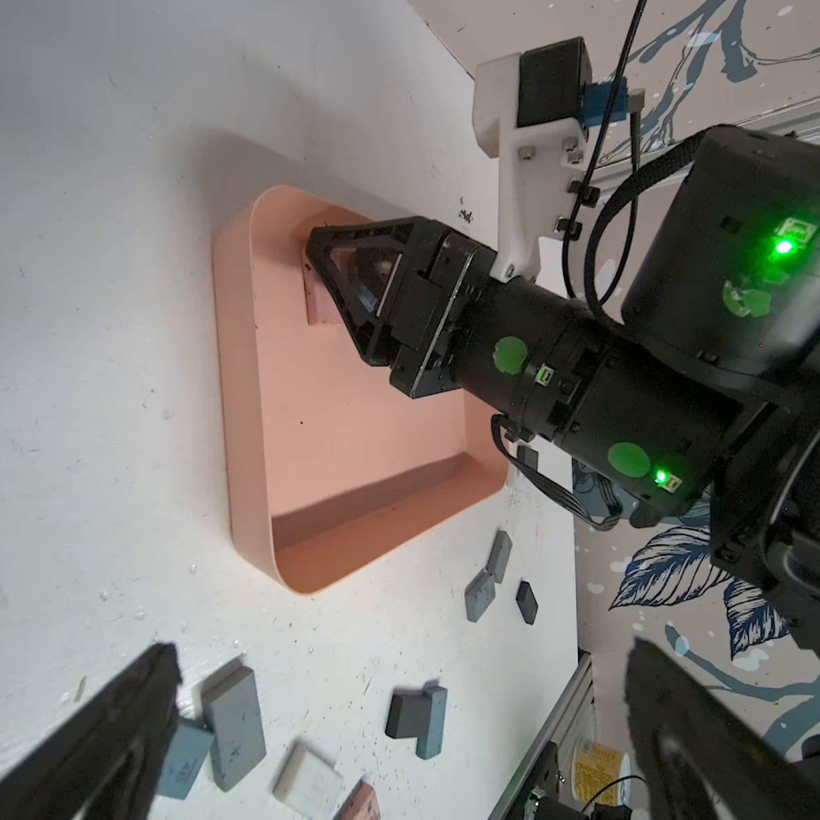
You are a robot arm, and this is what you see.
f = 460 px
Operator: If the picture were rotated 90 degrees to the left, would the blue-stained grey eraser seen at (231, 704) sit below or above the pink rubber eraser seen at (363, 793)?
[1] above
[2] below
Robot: [2]
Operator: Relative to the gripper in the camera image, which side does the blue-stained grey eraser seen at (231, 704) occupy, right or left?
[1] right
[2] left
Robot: [2]
